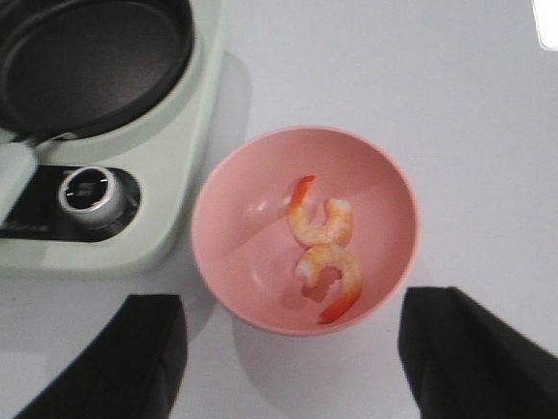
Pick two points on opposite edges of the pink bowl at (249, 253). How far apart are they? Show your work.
Actual size ≈ 13.1 cm
Opposite edges: (191, 230), (418, 230)
Size in pixels = 418 − 191 = 227 px
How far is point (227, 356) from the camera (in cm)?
30.5
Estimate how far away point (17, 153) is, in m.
0.28
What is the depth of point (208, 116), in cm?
34.5
